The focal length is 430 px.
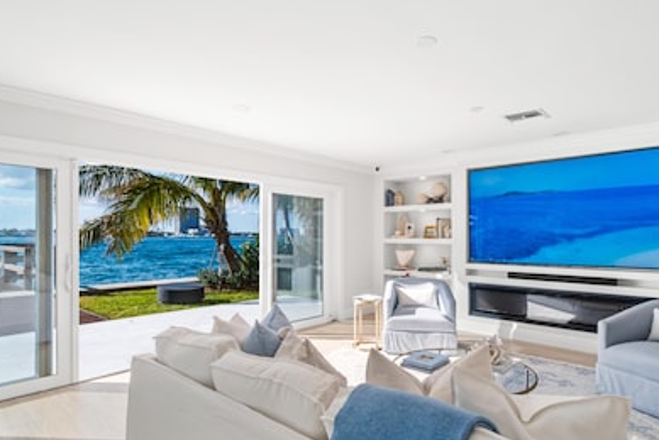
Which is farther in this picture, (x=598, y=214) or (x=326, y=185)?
(x=326, y=185)

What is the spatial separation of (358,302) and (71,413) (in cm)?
290

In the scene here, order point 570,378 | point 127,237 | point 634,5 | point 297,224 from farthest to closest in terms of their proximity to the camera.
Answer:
point 127,237 → point 297,224 → point 570,378 → point 634,5

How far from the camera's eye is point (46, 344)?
3637 millimetres

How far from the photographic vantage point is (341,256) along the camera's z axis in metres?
6.10

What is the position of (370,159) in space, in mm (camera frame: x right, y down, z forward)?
(593, -834, 5972)

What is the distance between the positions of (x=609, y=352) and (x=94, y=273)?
1112cm

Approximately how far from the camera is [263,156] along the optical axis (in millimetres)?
5170

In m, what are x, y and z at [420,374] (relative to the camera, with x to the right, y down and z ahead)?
(0.74, 1.24, 3.39)

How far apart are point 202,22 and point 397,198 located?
4599 millimetres

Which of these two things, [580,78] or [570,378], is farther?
[570,378]

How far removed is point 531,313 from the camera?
15.8 ft

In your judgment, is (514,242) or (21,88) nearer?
(21,88)

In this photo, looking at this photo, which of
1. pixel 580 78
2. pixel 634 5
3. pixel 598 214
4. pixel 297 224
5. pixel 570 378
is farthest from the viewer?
pixel 297 224

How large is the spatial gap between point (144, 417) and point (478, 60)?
8.87ft

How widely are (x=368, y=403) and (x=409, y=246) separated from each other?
564 centimetres

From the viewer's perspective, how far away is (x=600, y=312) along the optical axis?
4.26 metres

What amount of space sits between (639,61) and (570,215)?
7.57 feet

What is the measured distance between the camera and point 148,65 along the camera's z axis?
2860mm

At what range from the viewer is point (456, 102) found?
348cm

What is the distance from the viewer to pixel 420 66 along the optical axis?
2790mm

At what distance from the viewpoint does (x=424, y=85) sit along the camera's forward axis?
10.3 feet

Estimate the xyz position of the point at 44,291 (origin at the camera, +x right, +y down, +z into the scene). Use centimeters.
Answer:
(-229, 59, 364)
